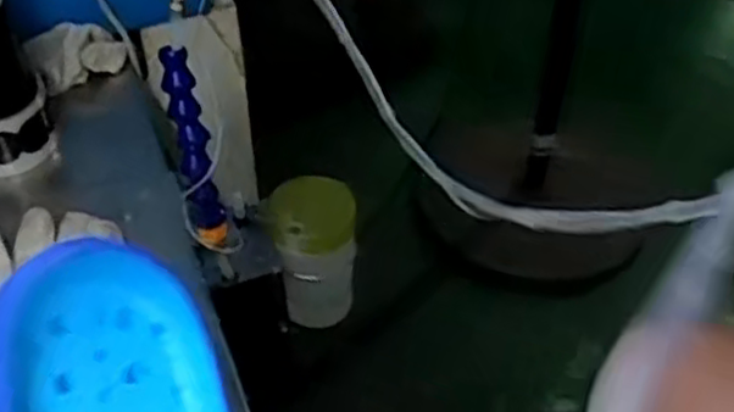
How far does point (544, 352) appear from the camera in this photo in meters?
1.388

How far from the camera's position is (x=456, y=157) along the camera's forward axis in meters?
1.790

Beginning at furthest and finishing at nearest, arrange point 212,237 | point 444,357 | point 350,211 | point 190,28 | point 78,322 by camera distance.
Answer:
point 444,357, point 190,28, point 350,211, point 212,237, point 78,322

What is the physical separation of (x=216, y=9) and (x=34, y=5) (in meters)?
0.175

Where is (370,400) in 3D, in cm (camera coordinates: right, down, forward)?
(0.3, 28.4, 132.2)

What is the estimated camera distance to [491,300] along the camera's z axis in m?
1.404

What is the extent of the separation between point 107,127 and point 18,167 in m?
0.089

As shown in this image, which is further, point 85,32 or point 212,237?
point 85,32

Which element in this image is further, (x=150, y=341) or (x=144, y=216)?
(x=144, y=216)

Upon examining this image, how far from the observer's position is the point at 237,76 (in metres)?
0.927

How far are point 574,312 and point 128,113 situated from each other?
0.842 m

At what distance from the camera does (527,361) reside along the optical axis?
1377 mm

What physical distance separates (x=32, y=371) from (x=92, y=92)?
22.62 inches

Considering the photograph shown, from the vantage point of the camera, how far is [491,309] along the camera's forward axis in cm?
139.7

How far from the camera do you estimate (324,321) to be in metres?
0.822

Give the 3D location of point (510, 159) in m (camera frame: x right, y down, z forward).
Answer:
(0.283, -0.094, 1.779)

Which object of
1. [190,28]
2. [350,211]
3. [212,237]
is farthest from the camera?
[190,28]

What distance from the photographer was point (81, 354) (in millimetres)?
286

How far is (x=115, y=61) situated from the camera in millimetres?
815

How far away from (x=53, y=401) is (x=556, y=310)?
3.938ft

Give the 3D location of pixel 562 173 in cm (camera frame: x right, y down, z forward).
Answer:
(39.7, -6.7, 183.4)

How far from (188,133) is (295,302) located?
0.717ft

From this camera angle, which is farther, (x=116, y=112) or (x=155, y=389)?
(x=116, y=112)
